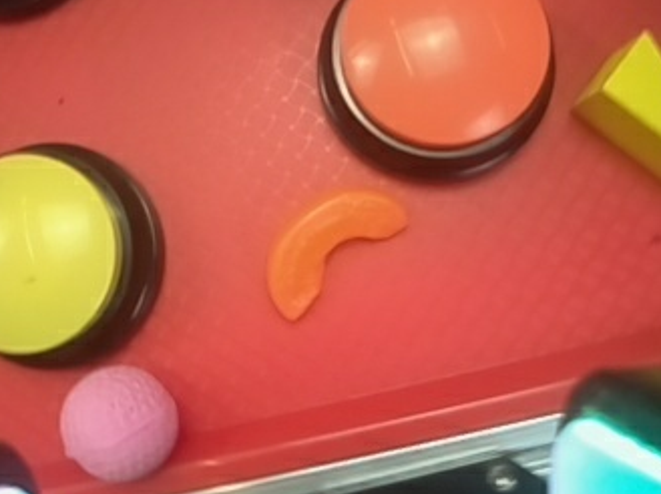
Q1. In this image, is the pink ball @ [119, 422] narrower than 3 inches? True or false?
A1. true

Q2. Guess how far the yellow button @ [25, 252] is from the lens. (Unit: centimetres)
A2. 22.6 centimetres, roughly.

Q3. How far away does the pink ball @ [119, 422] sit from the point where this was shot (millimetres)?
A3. Close to 223 millimetres.

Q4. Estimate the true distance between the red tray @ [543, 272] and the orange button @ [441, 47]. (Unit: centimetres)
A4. They're about 9.2 centimetres apart.

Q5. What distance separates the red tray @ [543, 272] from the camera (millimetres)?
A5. The red tray @ [543, 272] sits about 249 millimetres away.

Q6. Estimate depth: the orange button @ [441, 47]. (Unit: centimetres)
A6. Close to 22.9 centimetres.

